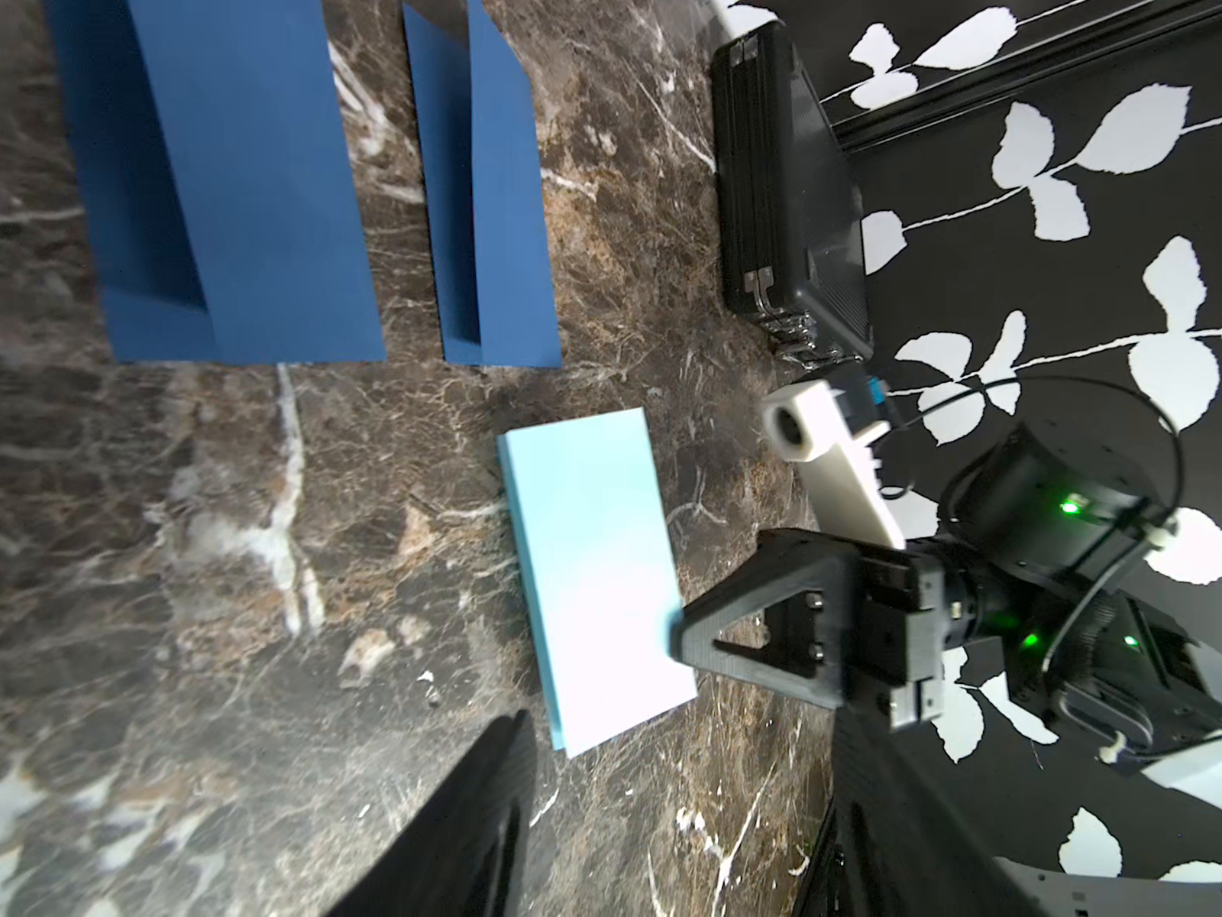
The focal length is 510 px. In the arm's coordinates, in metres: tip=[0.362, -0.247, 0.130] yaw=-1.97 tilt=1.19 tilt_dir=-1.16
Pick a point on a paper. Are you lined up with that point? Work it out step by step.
Paper: at (594, 570)
Where the gripper would land if lowered vertically: (354, 685)
Offset right in the picture ≈ 0.057 m
Offset up in the picture ≈ 0.032 m
Picture right, in the arm's axes = (cos(yaw), sin(yaw)) = (cos(-1.97), sin(-1.97)) = (-0.389, -0.921)
Picture up, in the arm's axes = (-sin(yaw), cos(yaw)) = (0.921, -0.389)
Move = offset right * picture right + offset up * picture up = 0.057 * (-0.389, -0.921) + 0.032 * (0.921, -0.389) = (0.007, -0.065) m
Target = tip + move = (0.362, -0.247) + (0.007, -0.065) = (0.369, -0.312) m
Length of the move = sqrt(0.007^2 + (-0.065)^2) = 0.065 m
Lined up (within 0.02 m)? 0.065 >= 0.02, so no
